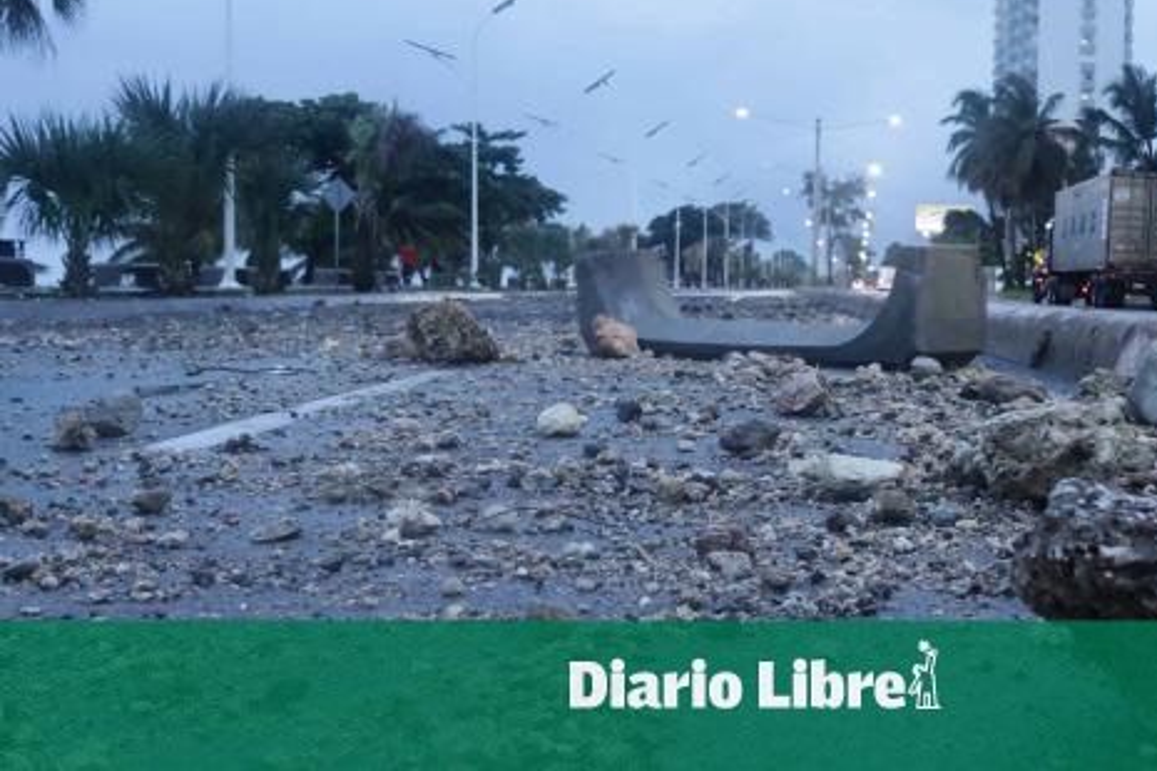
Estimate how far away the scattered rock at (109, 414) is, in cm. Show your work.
Endpoints: (83, 414), (142, 414)
Actual span ≈ 28.4 cm
Span in pixels = 142 - 83 = 59 px
Focal length ≈ 1540 px
Distance from the camera = focal length · actual span / span in pixels = 1540 · 28.4 / 59 = 741.3 cm
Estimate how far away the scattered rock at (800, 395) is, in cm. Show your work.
Endpoints: (772, 395), (829, 395)
Actual span ≈ 31.9 cm
Span in pixels = 829 - 772 = 57 px
Distance from the camera = focal length · actual span / span in pixels = 1540 · 31.9 / 57 = 861.9 cm
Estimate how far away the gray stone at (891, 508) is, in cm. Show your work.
Endpoints: (871, 506), (916, 506)
Actual span ≈ 15.2 cm
Span in pixels = 916 - 871 = 45 px
Distance from the camera = focal length · actual span / span in pixels = 1540 · 15.2 / 45 = 520.2 cm
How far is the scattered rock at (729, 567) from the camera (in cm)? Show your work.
Endpoints: (706, 560), (751, 561)
Actual span ≈ 12.9 cm
Span in pixels = √((751 - 706)² + (561 - 560)²) = 45 px
Distance from the camera = focal length · actual span / span in pixels = 1540 · 12.9 / 45 = 441.5 cm
